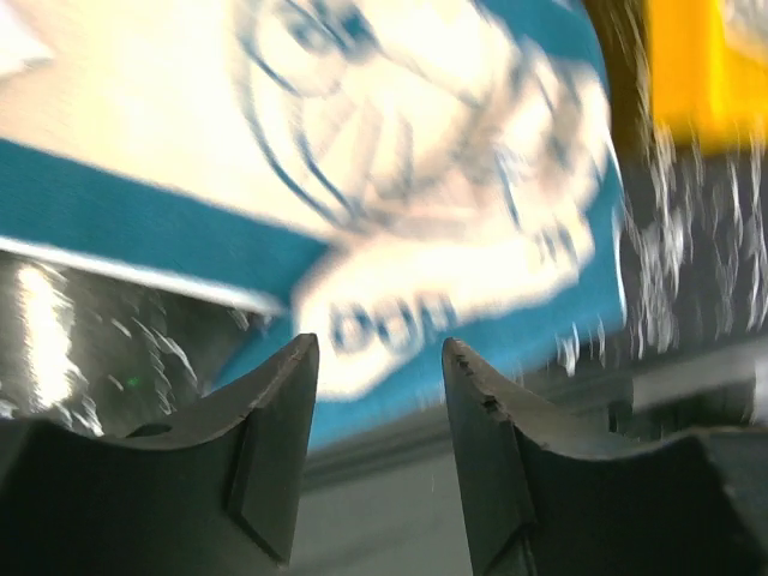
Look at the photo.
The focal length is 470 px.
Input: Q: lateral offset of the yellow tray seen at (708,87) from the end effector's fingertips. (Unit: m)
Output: Approximately 0.258 metres right.
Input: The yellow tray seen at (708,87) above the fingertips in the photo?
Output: Yep.
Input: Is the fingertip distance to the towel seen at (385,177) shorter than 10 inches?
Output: Yep.
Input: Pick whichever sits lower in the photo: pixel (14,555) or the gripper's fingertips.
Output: In the photo, pixel (14,555) appears lower than the gripper's fingertips.
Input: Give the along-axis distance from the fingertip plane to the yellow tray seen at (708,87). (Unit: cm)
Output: 28.4 centimetres ahead.
